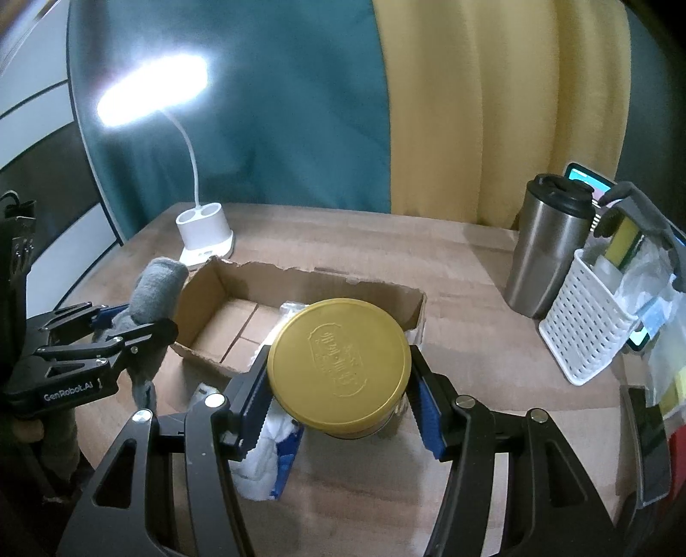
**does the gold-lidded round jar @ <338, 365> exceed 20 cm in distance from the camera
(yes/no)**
no

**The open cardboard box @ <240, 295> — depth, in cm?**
32.5

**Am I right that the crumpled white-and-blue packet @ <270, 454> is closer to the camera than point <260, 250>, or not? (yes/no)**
yes

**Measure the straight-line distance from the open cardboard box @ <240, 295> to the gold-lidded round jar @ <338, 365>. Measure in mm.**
263

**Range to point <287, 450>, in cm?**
17.9

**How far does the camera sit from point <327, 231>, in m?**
0.451

